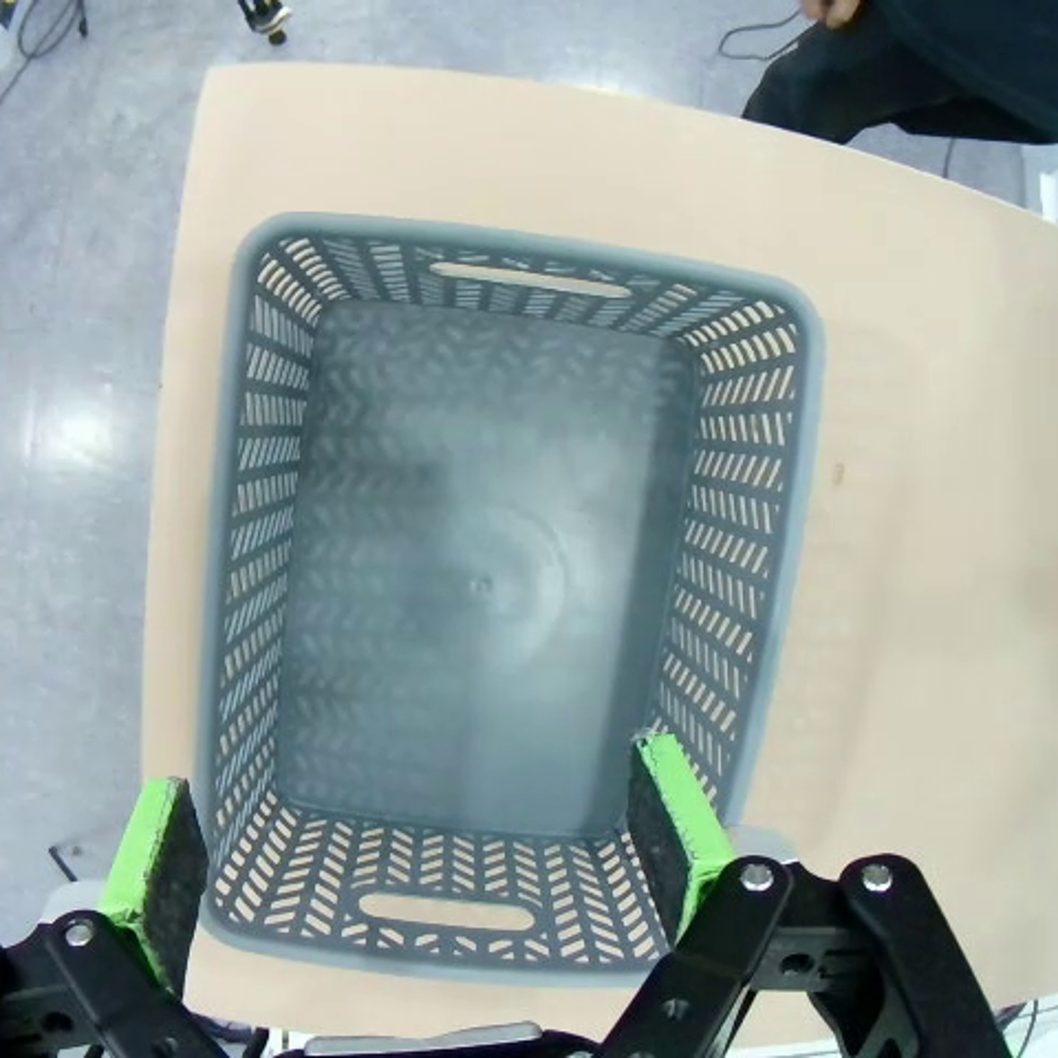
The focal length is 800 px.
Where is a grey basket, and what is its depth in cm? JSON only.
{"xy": [514, 457], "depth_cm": 40.1}
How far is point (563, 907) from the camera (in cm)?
36.1
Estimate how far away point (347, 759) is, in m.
0.43
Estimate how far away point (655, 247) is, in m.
0.39
